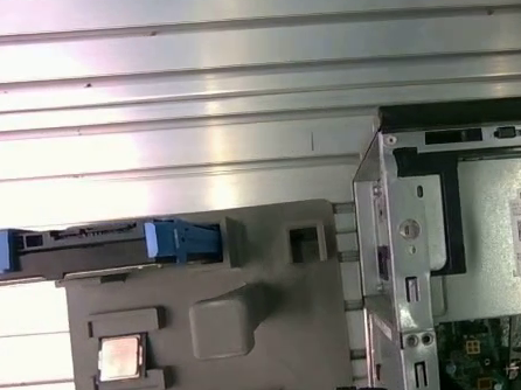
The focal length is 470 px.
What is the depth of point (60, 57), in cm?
38.2
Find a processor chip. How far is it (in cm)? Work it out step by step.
Location: (119, 354)
Edges: (98, 357), (143, 357)
Apparent size = 143 − 98 = 45 px
Real size ≈ 3.4 cm
Distance = focal length × real size / apparent size = 470 × 3.4 / 45 = 35.5 cm
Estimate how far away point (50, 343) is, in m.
0.37
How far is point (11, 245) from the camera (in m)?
0.22
